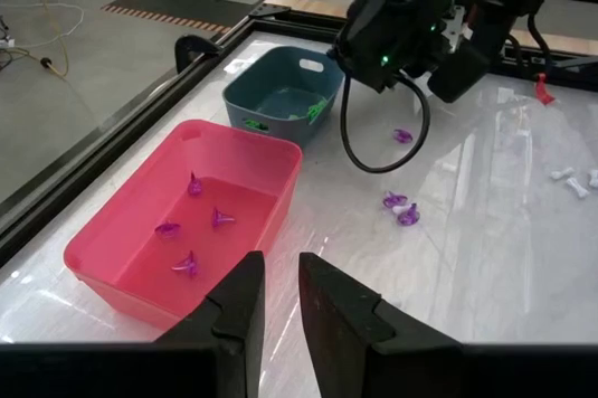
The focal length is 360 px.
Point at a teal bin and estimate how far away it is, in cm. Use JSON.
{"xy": [279, 96], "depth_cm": 48.6}
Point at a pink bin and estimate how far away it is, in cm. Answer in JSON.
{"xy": [120, 257], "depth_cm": 30.8}
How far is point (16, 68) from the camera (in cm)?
233.6
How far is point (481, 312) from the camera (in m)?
0.28
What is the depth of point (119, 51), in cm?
244.6
